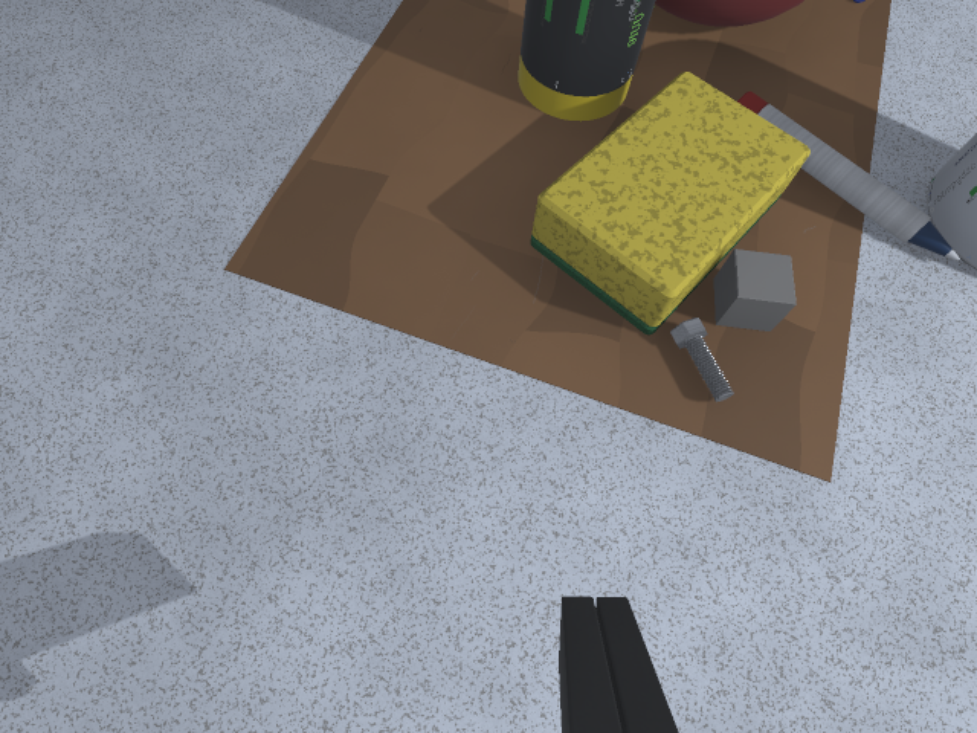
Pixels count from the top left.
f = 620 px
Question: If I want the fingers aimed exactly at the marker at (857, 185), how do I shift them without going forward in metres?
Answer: right: 0.144 m, up: 0.088 m

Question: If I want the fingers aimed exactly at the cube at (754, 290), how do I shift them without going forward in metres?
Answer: right: 0.080 m, up: 0.049 m

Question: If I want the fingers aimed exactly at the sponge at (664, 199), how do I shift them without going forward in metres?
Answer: right: 0.046 m, up: 0.084 m

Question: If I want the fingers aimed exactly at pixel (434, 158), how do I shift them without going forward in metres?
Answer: left: 0.052 m, up: 0.100 m

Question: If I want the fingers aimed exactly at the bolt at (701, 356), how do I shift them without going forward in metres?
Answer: right: 0.060 m, up: 0.024 m

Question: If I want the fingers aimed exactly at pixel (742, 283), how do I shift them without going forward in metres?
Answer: right: 0.076 m, up: 0.052 m

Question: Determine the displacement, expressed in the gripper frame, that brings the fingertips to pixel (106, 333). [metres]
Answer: left: 0.179 m, up: 0.032 m, forward: 0.128 m

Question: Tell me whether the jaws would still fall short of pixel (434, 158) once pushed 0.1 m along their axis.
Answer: yes

